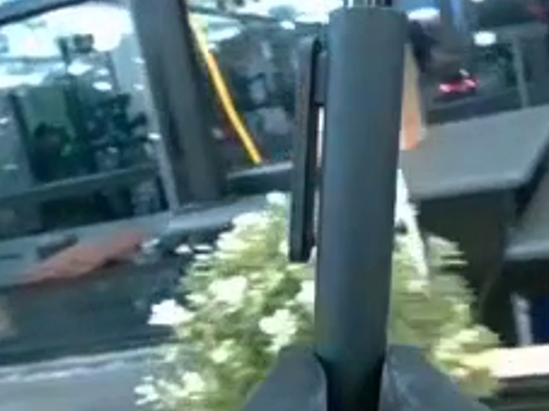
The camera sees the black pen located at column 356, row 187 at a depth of 100 millimetres.
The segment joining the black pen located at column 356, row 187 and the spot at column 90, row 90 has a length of 3536 millimetres.
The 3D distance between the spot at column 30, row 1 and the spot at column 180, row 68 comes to 2705 millimetres.
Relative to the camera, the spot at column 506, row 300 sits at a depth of 893 millimetres.
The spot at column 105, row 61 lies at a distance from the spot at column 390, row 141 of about 3515 millimetres.
